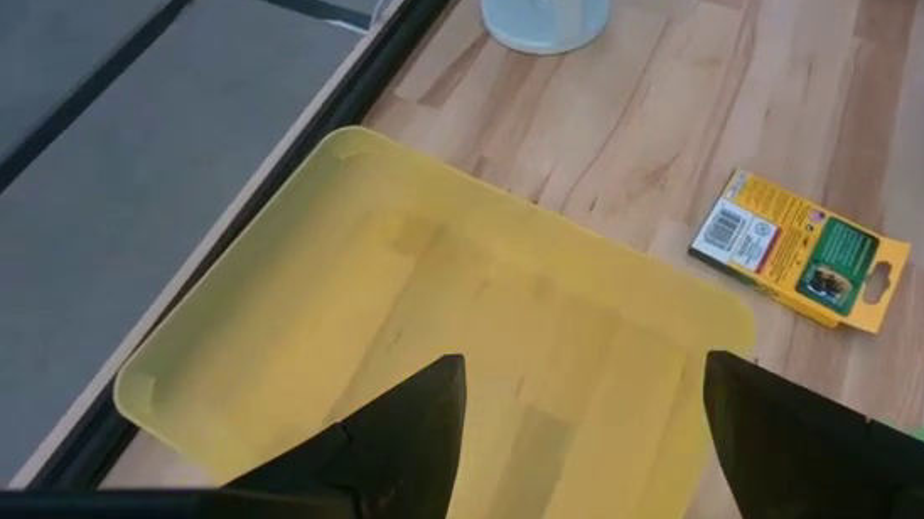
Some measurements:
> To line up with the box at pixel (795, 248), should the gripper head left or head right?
right
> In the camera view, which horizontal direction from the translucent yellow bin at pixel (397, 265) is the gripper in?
right
